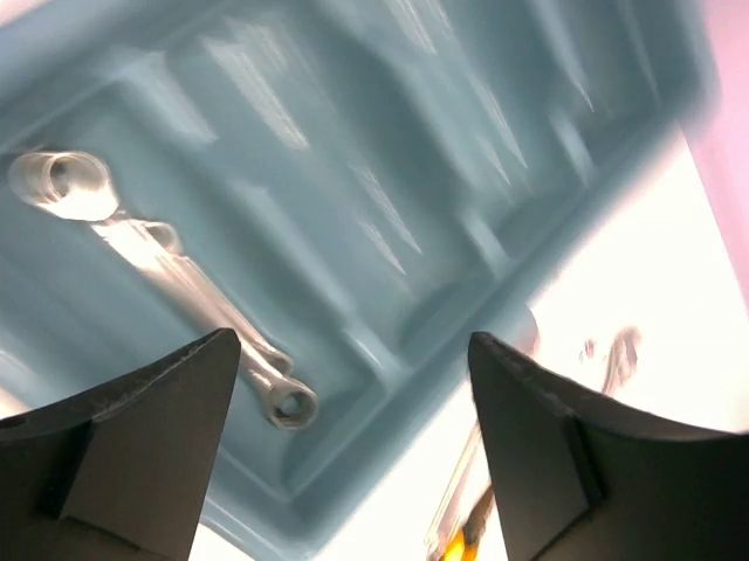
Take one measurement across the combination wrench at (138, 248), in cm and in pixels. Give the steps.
Real size ≈ 23.3 cm
Endpoints: (31, 153), (318, 408)
Apparent size = √((318 − 31)² + (408 − 153)²) = 384 px
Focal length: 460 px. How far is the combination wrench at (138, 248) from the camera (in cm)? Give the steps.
Depth = focal length × real size / apparent size = 460 × 23.3 / 384 = 27.9 cm
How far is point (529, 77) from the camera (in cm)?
34.4
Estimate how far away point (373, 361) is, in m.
0.319
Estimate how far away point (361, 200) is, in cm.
34.4
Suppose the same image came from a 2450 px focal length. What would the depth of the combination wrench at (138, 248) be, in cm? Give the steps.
Depth = focal length × real size / apparent size = 2450 × 23.3 / 384 = 148.7 cm
